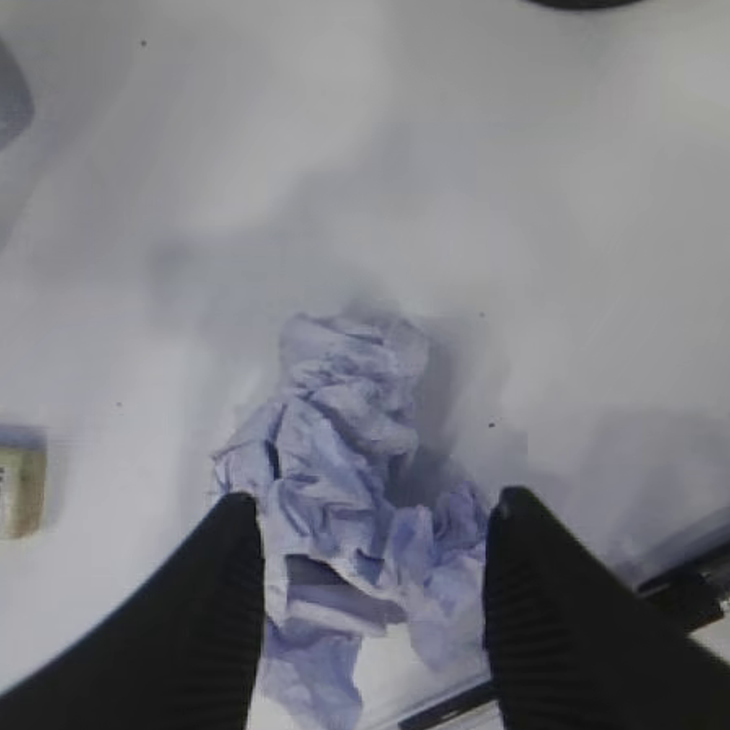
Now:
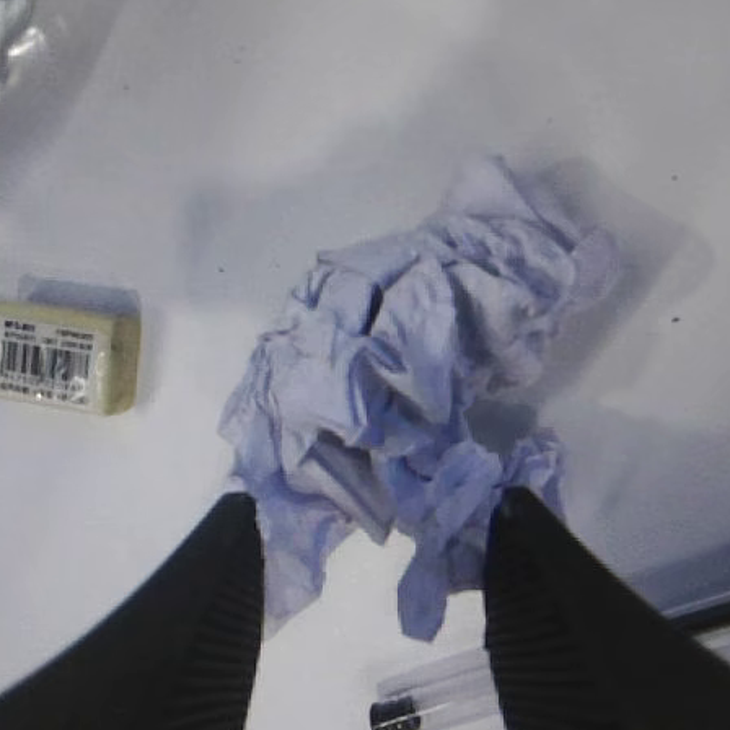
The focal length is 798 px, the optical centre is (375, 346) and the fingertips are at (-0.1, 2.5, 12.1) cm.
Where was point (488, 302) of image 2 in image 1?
[348, 404]
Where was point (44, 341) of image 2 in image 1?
out of view
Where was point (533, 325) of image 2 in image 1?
[389, 403]
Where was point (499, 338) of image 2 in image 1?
[372, 425]
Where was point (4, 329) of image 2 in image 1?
out of view
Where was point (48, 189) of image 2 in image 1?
out of view
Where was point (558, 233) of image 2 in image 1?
[368, 338]
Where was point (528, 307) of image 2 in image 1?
[377, 392]
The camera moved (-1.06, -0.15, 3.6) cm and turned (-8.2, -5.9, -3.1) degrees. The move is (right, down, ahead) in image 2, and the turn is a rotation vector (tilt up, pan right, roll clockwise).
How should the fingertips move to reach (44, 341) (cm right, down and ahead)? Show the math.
In image 1: out of view, so can't triangulate
Depth: about 17.5 cm
Right of the camera = (x - centre x) * depth / focal length = (44 - 375) * 17.5 / 798 = -7.3 cm
Down from the camera = (y - centre y) * depth / focal length = (341 - 346) * 17.5 / 798 = -0.1 cm
Offset = (right, down, depth) - fingertips = (-7.3, -0.1, 17.5) - (-0.1, 2.5, 12.1) = (-7.2, -2.6, 5.4) cm
Between the fingers? no
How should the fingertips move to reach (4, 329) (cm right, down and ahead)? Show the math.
In image 1: out of view, so can't triangulate
Depth: about 17.7 cm
Right of the camera = (x - centre x) * depth / focal length = (4 - 375) * 17.7 / 798 = -8.2 cm
Down from the camera = (y - centre y) * depth / focal length = (329 - 346) * 17.7 / 798 = -0.4 cm
Offset = (right, down, depth) - fingertips = (-8.2, -0.4, 17.7) - (-0.1, 2.5, 12.1) = (-8.1, -2.9, 5.6) cm
Between the fingers? no
